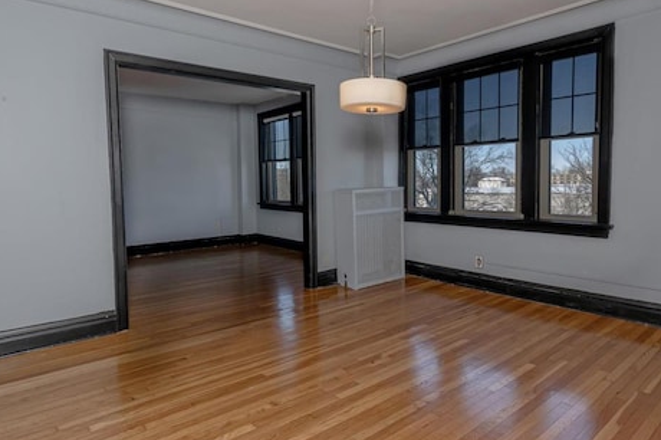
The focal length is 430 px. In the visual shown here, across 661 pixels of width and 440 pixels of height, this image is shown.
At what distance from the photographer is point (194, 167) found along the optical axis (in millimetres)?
7677

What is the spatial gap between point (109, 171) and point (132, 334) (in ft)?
4.35

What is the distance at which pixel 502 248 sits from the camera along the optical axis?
4445 millimetres

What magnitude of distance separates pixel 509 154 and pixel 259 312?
2971 millimetres

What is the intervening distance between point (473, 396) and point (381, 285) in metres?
2.54

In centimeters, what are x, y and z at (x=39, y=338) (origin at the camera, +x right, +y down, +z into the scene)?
(-214, 87, 335)

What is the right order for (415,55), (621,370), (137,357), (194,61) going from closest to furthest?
(621,370) → (137,357) → (194,61) → (415,55)

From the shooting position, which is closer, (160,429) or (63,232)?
(160,429)

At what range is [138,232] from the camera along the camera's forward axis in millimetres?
7245

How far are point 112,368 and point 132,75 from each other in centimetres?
415

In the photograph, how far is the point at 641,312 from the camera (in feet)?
11.3

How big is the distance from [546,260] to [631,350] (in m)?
1.24

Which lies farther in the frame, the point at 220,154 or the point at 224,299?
the point at 220,154

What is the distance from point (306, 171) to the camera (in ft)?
15.8

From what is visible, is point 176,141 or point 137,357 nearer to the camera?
point 137,357

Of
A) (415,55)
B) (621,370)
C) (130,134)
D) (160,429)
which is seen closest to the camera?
(160,429)

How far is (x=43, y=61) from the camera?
3245 mm

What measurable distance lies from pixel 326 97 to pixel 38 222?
3.00 metres

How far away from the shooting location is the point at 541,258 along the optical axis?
413 cm

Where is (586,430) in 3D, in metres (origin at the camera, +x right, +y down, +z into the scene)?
(1.25, 1.02, 2.09)

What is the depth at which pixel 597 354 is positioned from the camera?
2921mm

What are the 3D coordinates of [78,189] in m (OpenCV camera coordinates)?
(-1.95, -0.25, 3.45)

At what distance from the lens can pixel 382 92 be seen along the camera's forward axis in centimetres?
231
